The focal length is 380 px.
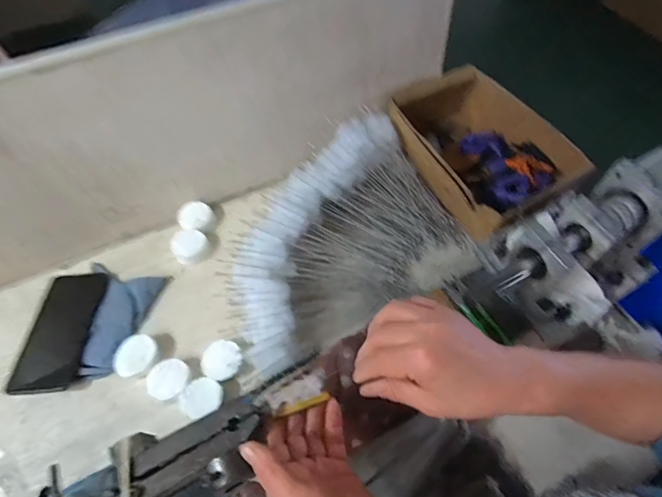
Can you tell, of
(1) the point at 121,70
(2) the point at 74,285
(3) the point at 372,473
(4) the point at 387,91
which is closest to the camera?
(3) the point at 372,473

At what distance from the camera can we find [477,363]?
10.46 inches

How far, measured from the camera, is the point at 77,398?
49.9 cm

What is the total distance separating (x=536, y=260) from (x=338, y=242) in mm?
253

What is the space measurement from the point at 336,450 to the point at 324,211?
1.020ft

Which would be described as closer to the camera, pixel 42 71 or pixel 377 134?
pixel 42 71

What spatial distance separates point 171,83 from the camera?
0.49 metres

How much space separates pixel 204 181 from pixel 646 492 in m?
0.61

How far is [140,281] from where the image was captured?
55.5cm

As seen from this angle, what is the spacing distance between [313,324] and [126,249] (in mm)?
330

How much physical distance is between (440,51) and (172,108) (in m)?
0.42

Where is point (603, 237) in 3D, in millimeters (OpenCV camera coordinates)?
(293, -12, 385)

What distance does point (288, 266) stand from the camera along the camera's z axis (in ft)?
1.65

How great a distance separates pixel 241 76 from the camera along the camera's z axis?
0.51 m

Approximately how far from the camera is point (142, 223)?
23.80 inches

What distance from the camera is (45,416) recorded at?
486 millimetres

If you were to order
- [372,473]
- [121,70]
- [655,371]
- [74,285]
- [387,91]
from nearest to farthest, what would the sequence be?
[655,371], [372,473], [121,70], [74,285], [387,91]

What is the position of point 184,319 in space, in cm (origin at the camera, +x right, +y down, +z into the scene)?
(-19.8, 9.8, 54.4)

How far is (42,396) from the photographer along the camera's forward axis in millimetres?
497

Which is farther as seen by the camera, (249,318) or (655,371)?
(249,318)

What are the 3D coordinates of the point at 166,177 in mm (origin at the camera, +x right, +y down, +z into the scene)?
(-231, -101, 567)

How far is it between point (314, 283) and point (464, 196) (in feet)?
0.80

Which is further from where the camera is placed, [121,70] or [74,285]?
[74,285]
